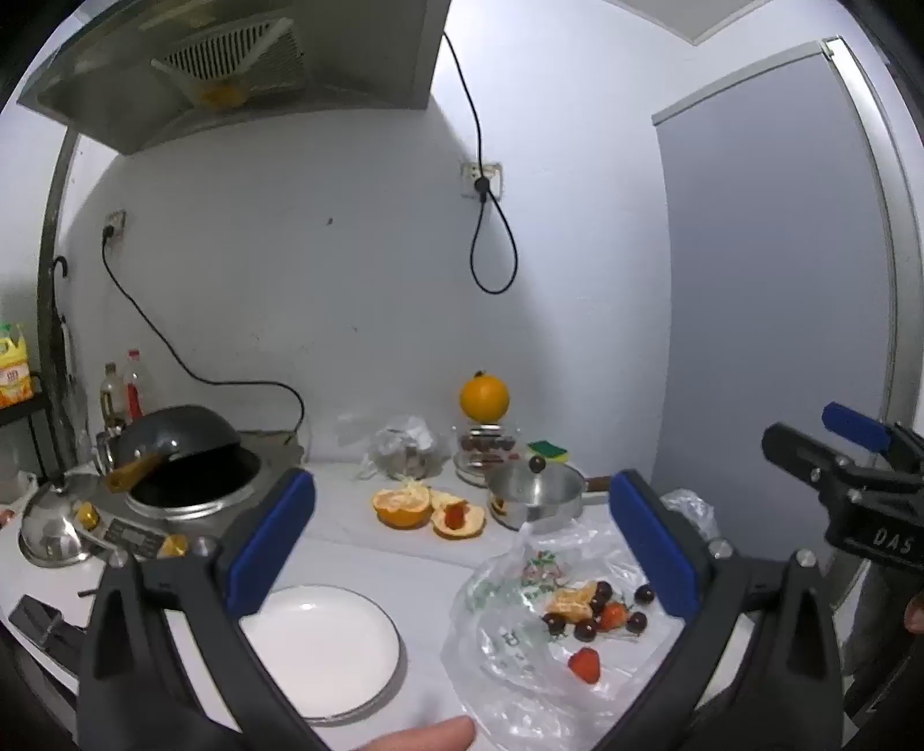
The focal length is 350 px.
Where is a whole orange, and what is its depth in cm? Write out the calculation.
Location: (483, 397)
Endpoints: (467, 381), (502, 416)
Size in pixels = √((502 - 467)² + (416 - 381)²) = 49 px
Real size ≈ 9.2 cm
Depth = focal length · real size / size in pixels = 350 · 9.2 / 49 = 65.7 cm
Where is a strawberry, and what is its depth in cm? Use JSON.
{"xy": [585, 661], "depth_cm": 24.2}
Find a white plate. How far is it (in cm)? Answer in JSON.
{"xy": [328, 645], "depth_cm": 27.6}
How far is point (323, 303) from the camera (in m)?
0.713
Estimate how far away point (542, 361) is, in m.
0.823
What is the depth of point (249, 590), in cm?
6.1
